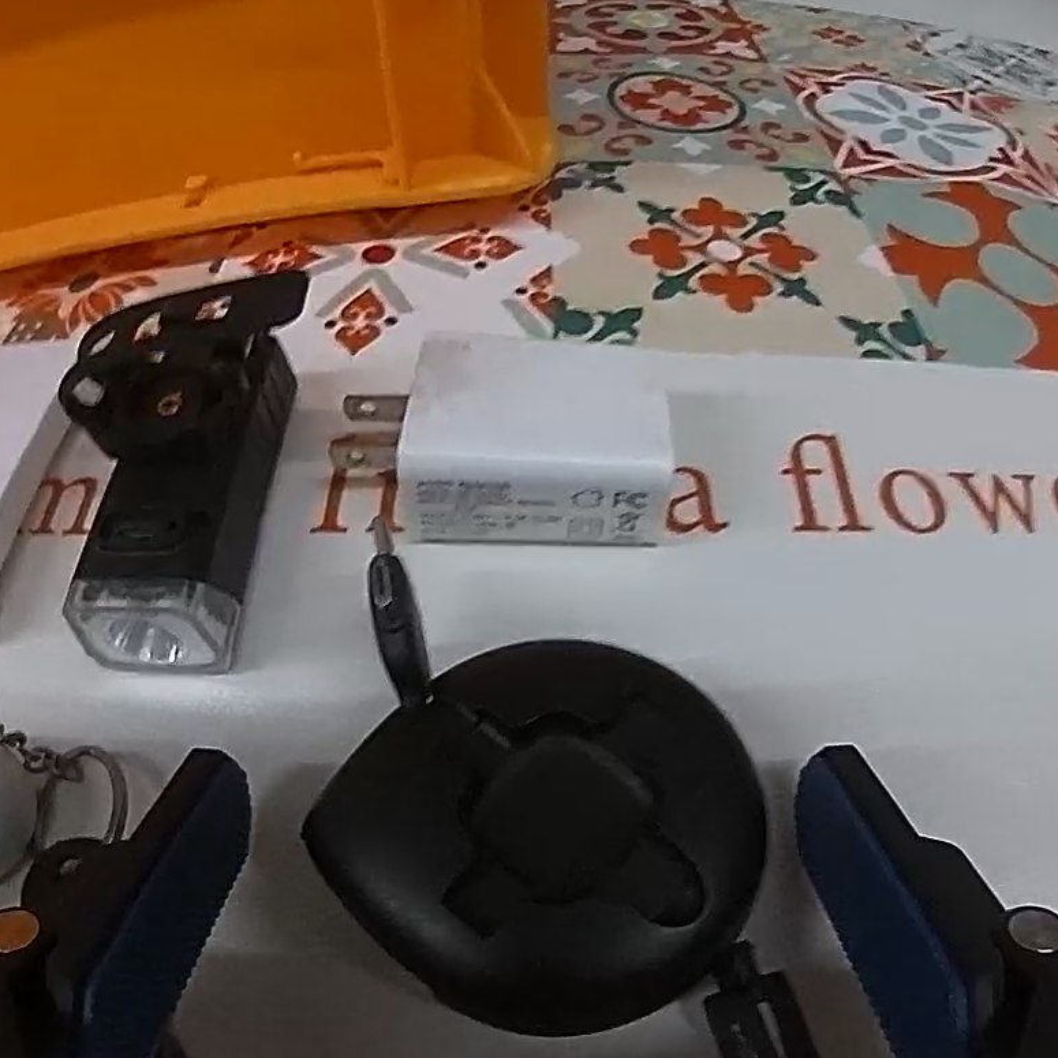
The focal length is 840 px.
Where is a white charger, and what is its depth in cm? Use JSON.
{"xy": [520, 442], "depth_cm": 13.9}
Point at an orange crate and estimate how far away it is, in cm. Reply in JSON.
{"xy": [43, 36], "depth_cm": 16.4}
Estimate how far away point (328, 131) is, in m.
0.202
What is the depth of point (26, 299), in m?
0.215
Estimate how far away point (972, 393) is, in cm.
17.6
